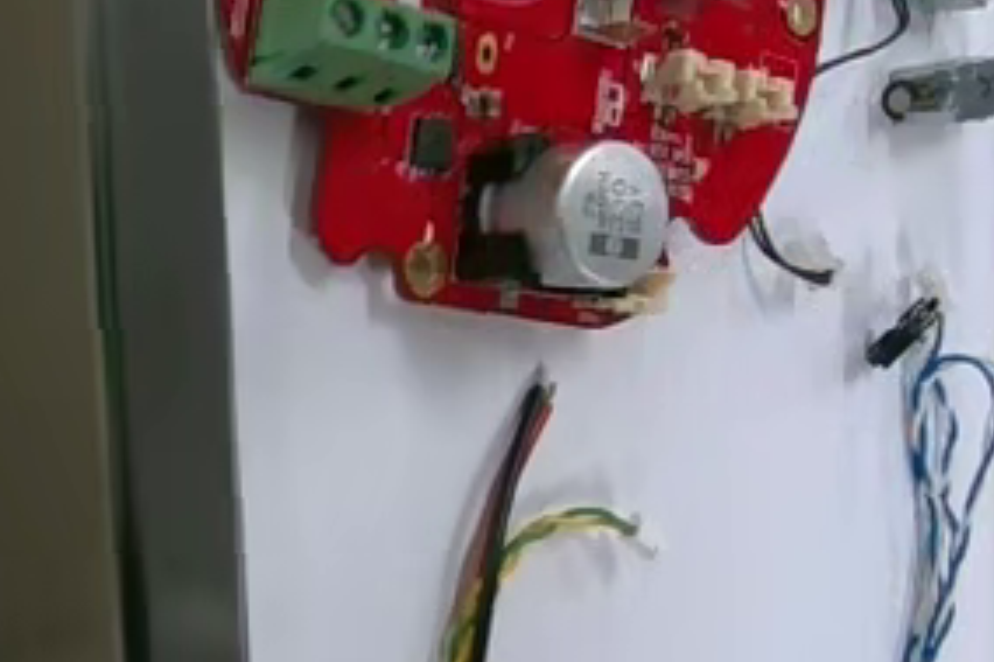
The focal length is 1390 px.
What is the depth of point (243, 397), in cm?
14.9
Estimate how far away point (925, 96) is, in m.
0.24
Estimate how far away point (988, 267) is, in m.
0.27
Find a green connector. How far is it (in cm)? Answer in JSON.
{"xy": [330, 43], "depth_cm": 14.1}
